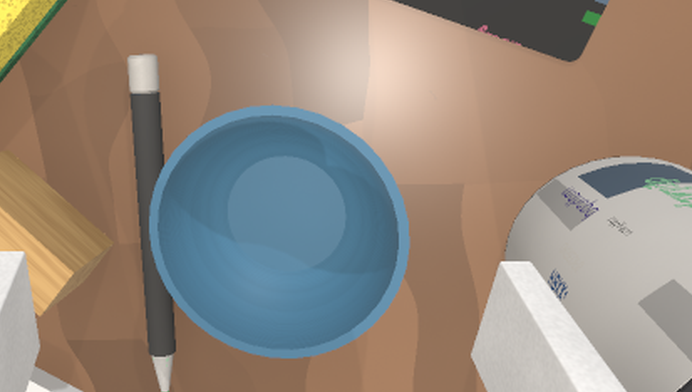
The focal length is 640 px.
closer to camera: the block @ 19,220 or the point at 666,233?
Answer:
the point at 666,233
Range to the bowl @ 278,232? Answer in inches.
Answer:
8.9 in
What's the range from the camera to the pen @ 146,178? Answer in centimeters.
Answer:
21.7 cm
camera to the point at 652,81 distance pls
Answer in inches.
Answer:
8.3 in
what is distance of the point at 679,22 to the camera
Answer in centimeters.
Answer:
20.7 cm
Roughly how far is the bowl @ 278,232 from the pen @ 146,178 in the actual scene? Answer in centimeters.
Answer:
5.0 cm
